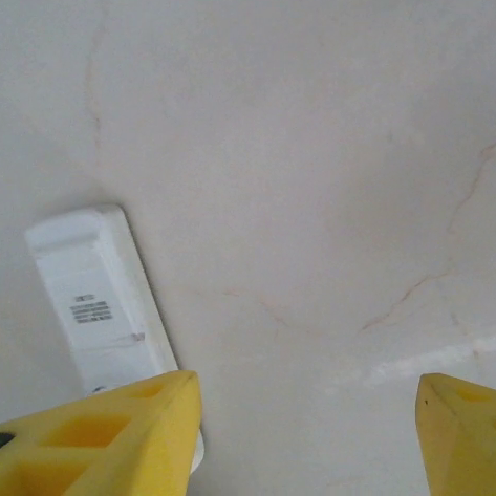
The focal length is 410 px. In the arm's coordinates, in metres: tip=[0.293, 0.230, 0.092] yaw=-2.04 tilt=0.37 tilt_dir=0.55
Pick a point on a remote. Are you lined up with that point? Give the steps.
Remote: at (101, 297)
Going straight down, the gripper lands at: (369, 278)
Error right in the image: about -0.125 m
Error up in the image: about -0.019 m
Image right, in the arm's axes = (cos(yaw), sin(yaw)) = (cos(-2.04), sin(-2.04)) = (-0.452, -0.892)
Image up, in the arm's axes = (-sin(yaw), cos(yaw)) = (0.892, -0.452)
Move = error right * image right + error up * image up = -0.125 * (-0.452, -0.892) + (-0.019) * (0.892, -0.452) = (0.040, 0.120) m
Goal = tip + move = (0.293, 0.230) + (0.040, 0.120) = (0.333, 0.350) m
Distance to move = sqrt(0.040^2 + 0.120^2) = 0.126 m
Lined up (within 0.02 m)? 0.126 >= 0.02, so no
